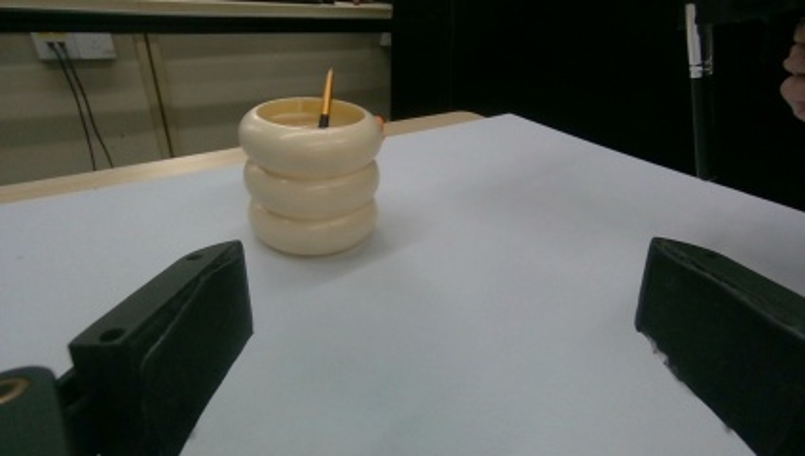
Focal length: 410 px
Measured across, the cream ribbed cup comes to 4 inches.
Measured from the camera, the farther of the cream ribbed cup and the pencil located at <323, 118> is the pencil.
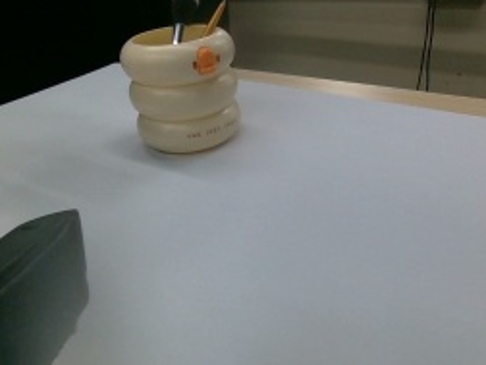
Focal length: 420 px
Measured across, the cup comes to 4 inches.
